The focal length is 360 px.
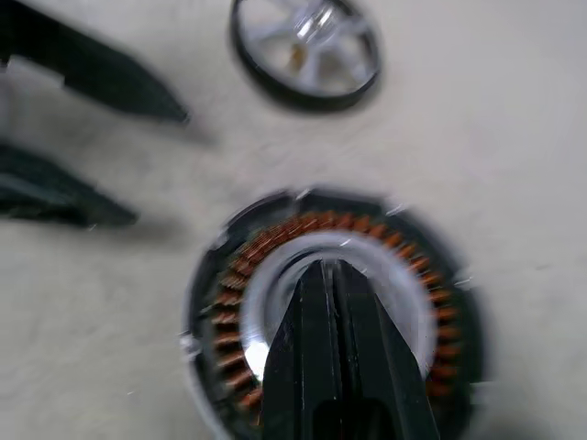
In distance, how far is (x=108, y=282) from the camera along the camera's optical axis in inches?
4.94

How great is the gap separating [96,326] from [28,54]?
0.338 feet

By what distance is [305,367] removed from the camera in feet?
0.20

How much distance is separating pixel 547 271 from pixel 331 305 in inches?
5.03

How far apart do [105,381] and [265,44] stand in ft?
0.58

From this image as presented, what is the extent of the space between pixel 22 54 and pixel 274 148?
10.4cm

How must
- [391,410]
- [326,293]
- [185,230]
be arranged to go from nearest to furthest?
[391,410]
[326,293]
[185,230]

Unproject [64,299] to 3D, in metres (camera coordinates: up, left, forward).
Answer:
(-0.028, 0.076, 0.121)

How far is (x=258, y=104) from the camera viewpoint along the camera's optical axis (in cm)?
18.6

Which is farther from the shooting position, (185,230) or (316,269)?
(185,230)

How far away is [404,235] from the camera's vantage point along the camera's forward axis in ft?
0.41

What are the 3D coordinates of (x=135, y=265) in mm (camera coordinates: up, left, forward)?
(-17, 56, 130)

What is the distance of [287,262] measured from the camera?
4.51 inches

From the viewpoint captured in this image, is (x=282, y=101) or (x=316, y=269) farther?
(x=282, y=101)

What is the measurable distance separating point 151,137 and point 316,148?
7.7 cm

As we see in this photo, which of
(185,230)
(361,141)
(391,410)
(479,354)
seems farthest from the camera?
(361,141)

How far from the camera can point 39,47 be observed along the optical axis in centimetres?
13.1

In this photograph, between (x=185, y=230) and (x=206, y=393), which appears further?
(x=185, y=230)

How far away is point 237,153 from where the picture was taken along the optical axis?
0.546 ft

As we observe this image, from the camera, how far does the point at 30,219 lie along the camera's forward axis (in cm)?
10.4

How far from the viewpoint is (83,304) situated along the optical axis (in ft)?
0.40

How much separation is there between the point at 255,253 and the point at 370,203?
0.146 ft

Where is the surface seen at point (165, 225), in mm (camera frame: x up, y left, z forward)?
(-3, 48, 141)
